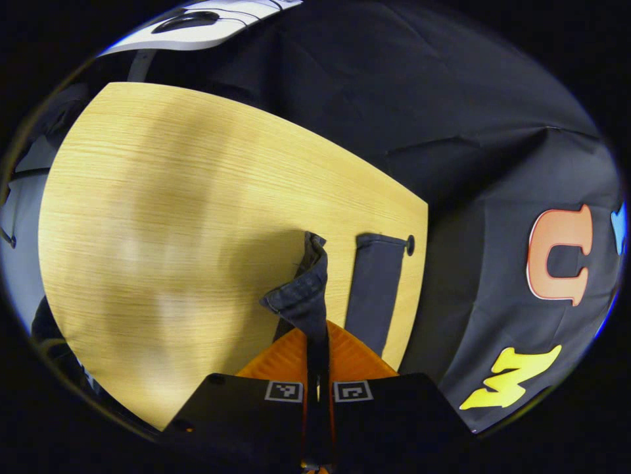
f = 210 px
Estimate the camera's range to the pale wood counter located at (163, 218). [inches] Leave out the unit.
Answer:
5.6
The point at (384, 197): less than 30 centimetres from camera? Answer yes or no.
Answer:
no
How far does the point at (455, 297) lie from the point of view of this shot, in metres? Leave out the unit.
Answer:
0.479
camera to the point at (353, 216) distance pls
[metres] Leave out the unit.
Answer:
0.317
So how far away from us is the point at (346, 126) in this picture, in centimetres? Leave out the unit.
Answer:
60.8
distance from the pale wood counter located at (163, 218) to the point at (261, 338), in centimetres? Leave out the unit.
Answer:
17.6
